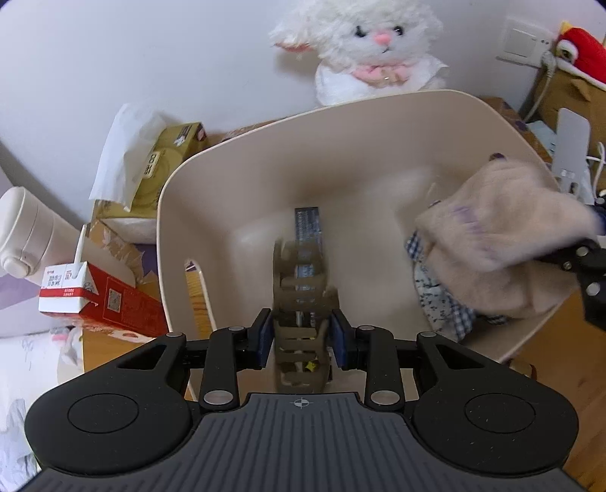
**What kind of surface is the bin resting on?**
A wooden tabletop

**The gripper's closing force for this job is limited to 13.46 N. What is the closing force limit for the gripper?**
13.46 N

**Compute the depth of the blue checked fabric at (439, 299) in camera coordinates. In millimetres, please. Use a full sentence.**
The blue checked fabric at (439, 299) lies at roughly 227 millimetres from the camera.

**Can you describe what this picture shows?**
A robot gripper reaches over a beige bin with cloth items inside, surrounded by a plush toy, a tissue box, a drink carton and other household things.

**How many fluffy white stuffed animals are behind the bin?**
There is one fluffy white stuffed animal behind the bin.

**How far does the yellow tissue box at (167, 159) lie from the point of view of this shot in millimetres? Use a full sentence.**
The yellow tissue box at (167, 159) has a depth from the camera of 273 millimetres.

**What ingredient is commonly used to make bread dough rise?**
Yeast

**What is the distance between the camera and the red-and-white carton at (91, 291) in millimetres? Use a full sentence.**
Relative to the camera, the red-and-white carton at (91, 291) sits at a depth of 156 millimetres.

